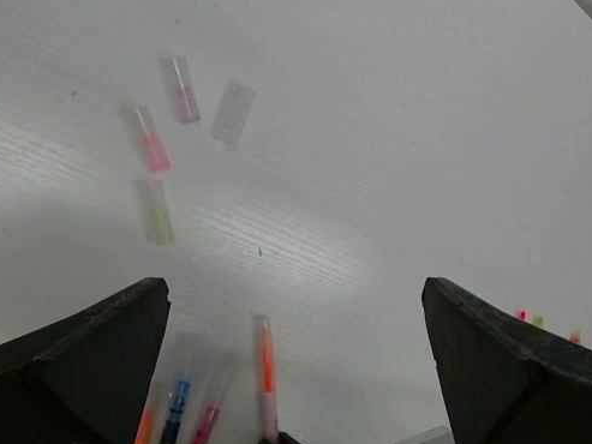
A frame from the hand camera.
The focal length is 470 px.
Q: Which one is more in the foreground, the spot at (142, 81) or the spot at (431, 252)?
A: spot at (142, 81)
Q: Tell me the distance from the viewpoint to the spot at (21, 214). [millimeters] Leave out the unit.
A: 259
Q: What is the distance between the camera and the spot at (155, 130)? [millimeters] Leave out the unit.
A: 290
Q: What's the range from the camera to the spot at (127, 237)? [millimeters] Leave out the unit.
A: 285
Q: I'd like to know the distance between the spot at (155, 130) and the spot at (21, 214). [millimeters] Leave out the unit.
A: 88
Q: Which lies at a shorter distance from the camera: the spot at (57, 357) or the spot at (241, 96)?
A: spot at (57, 357)
